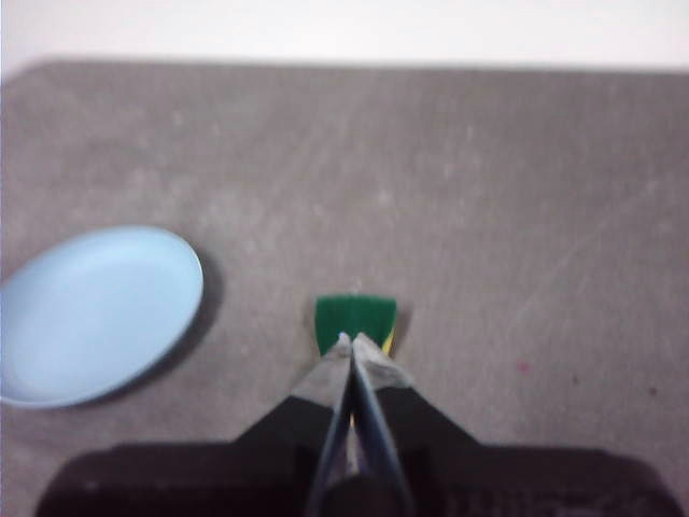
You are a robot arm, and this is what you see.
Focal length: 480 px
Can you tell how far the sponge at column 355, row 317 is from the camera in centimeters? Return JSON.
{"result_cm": 38.7}
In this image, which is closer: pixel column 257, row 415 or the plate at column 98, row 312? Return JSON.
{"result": "pixel column 257, row 415"}
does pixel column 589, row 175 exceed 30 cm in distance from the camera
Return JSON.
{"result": true}
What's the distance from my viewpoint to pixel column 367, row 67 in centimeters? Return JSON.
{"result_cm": 77.4}
